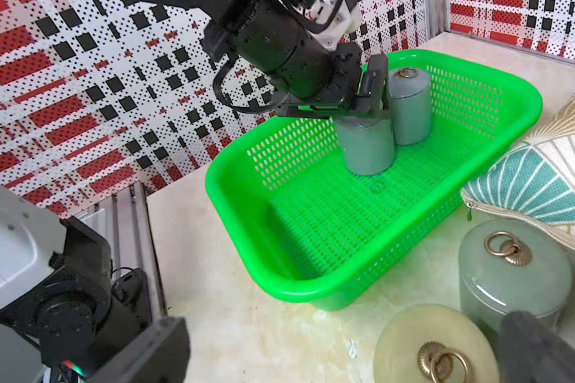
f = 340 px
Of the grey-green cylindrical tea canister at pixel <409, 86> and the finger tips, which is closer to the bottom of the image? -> The finger tips are closer to the bottom edge than the grey-green cylindrical tea canister at pixel <409, 86>.
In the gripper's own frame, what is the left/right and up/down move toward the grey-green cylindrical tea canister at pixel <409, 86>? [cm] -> It's 9.7 cm to the right and 5.0 cm down.
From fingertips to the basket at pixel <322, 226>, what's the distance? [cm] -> Approximately 34.9 cm.
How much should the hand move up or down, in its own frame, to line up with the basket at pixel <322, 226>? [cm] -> The gripper's vertical error to the basket at pixel <322, 226>, expressed in its own frame, is 19.3 cm down.
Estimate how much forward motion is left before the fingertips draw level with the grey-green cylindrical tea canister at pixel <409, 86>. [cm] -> 40.0 cm more.
